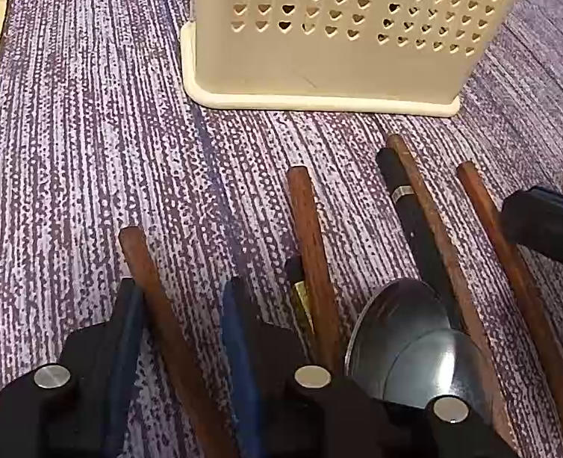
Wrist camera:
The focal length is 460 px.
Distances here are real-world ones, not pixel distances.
### Please give distance of the point at (150, 144) from the point at (508, 307).
I get 5.8 inches.

### Please give distance of the point at (30, 333) from the point at (525, 394).
I get 6.3 inches.

### Please give distance of the point at (215, 178) from the point at (509, 393).
I get 5.1 inches.

### Along the viewing direction, how far away is the point at (150, 144)?
Maybe 6.3 inches.

### Which would the camera see as farther away: the point at (30, 333) or the point at (509, 393)?
The more distant is the point at (509, 393).

### Please tell me whether the point at (262, 356) or the point at (525, 394) is farther from the camera.
The more distant is the point at (525, 394).

### From the camera, how far is the point at (508, 307)?
Looks like 6.1 inches.

